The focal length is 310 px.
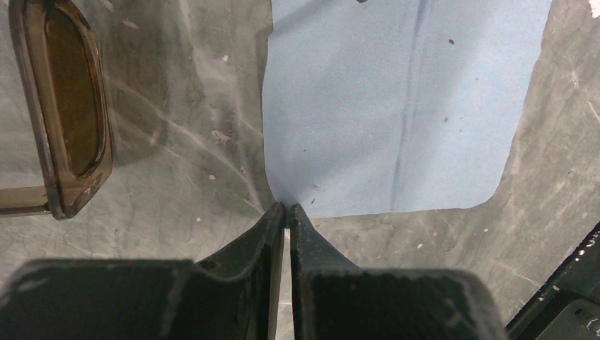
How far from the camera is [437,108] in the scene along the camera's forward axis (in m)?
0.149

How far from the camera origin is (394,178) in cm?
15.9

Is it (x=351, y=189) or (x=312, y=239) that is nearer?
(x=312, y=239)

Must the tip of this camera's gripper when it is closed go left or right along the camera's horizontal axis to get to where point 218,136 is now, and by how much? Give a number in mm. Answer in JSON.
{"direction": "left", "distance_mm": 29}

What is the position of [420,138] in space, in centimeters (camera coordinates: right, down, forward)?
(6.1, -1.7, 15.3)

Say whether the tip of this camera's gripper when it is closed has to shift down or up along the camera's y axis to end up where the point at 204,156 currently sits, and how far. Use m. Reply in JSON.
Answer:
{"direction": "up", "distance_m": 0.024}

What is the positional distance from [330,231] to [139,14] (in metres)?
0.129

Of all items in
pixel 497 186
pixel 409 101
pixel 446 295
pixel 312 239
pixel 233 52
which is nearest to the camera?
pixel 446 295

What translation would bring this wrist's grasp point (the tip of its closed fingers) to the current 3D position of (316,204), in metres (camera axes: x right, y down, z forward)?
(0.015, -0.001, 0.007)

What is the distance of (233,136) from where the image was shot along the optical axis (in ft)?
0.444

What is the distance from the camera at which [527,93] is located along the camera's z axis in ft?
0.512

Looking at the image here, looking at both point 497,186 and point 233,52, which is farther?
point 497,186

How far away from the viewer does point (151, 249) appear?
148 millimetres

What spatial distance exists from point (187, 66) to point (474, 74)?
0.131 m

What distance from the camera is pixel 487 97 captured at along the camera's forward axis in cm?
15.2

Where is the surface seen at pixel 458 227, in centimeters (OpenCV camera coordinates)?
(9.6, 3.3, 18.2)

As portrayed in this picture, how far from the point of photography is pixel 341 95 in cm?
13.7

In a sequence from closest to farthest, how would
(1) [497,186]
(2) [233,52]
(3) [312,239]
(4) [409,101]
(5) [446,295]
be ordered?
(5) [446,295]
(3) [312,239]
(2) [233,52]
(4) [409,101]
(1) [497,186]

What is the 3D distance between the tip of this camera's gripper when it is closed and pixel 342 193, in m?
0.030

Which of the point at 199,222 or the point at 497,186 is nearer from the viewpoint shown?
the point at 199,222

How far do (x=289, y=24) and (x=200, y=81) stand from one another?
43 mm

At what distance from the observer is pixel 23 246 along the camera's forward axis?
13.6cm

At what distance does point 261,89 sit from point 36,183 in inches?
4.02

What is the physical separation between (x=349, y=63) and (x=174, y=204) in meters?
0.101

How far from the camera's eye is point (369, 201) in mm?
162

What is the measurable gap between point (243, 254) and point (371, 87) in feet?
0.311

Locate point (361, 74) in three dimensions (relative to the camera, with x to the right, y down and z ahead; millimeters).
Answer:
(28, -43, 135)
